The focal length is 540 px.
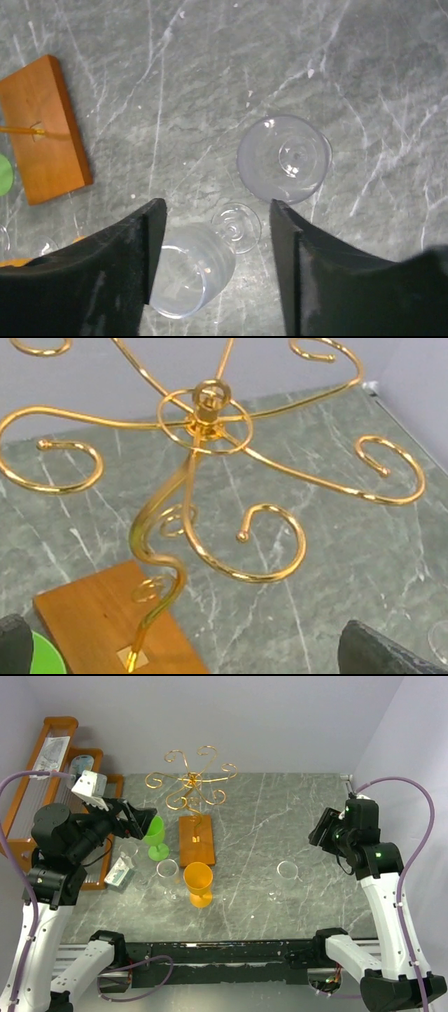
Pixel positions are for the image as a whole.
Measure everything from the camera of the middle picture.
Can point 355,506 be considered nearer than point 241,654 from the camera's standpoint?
No

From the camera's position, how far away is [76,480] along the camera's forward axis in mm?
686

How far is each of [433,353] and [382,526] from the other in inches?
13.66

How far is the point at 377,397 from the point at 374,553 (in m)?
0.406

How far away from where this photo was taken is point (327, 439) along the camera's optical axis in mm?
880

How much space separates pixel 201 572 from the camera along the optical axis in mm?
641

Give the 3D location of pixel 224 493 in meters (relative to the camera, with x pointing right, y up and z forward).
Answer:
(0.000, 0.015, 0.738)

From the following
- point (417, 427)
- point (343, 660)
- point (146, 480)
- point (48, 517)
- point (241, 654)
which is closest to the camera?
point (343, 660)

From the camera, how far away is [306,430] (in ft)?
2.883

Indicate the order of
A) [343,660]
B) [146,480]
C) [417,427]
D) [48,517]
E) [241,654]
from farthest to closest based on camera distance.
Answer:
1. [417,427]
2. [146,480]
3. [48,517]
4. [241,654]
5. [343,660]

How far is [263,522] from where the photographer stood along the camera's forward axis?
2.369ft

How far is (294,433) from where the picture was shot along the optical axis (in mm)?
866

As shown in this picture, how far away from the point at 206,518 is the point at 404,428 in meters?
0.450

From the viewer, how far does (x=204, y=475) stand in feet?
2.467

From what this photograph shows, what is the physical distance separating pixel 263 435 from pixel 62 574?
0.392 metres

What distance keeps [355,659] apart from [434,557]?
688 mm

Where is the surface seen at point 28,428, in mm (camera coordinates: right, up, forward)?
(-256, 100, 706)

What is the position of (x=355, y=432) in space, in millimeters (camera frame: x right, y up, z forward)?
(215, 119, 912)

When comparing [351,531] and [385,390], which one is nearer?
[351,531]

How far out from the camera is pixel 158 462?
747 mm

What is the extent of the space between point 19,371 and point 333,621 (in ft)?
1.563

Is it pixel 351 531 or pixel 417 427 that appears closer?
pixel 351 531

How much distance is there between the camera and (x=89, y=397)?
2.378 feet
